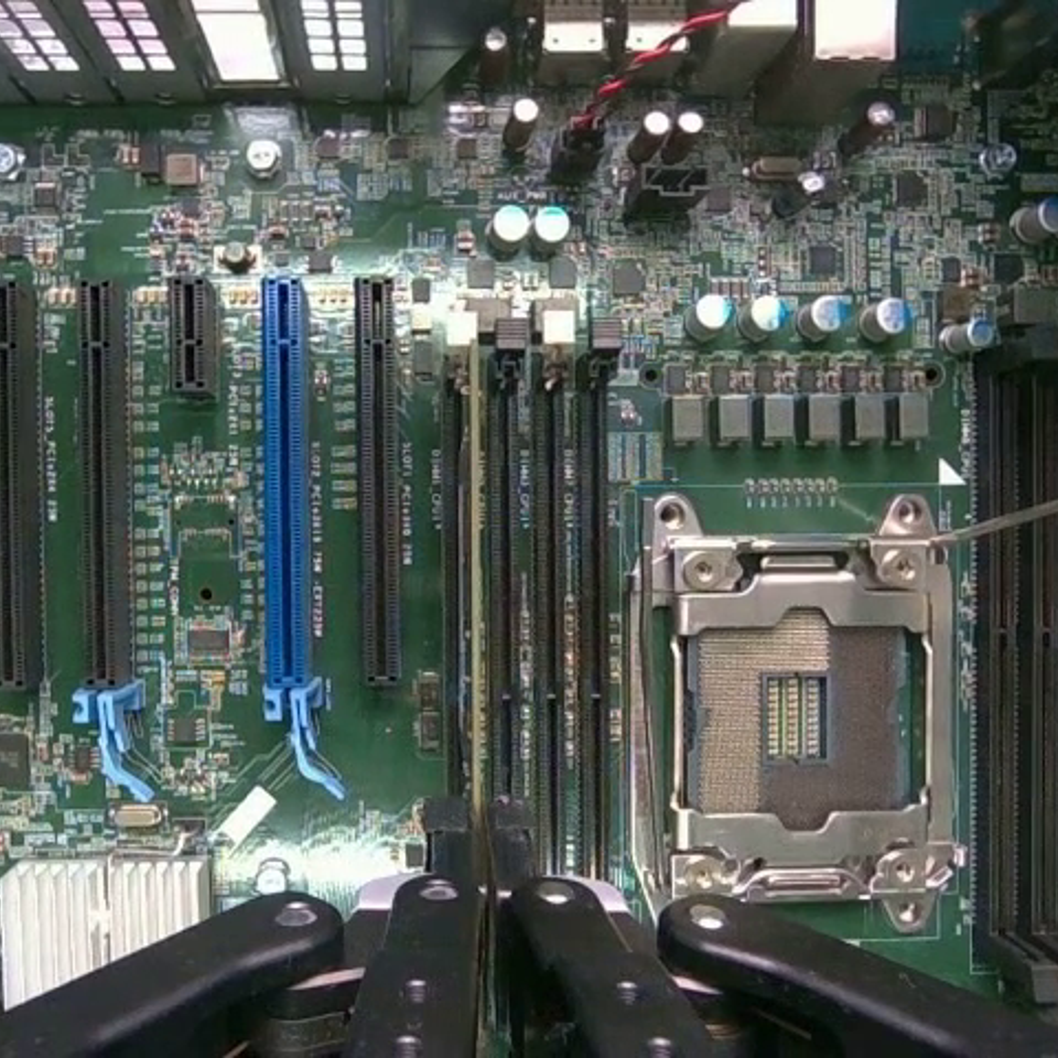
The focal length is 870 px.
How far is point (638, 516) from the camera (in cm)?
20.1
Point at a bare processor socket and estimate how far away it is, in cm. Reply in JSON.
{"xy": [796, 704], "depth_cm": 20.0}
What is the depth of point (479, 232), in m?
0.200
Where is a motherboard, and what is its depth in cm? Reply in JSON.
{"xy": [214, 554], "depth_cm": 20.0}
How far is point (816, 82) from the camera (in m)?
0.181
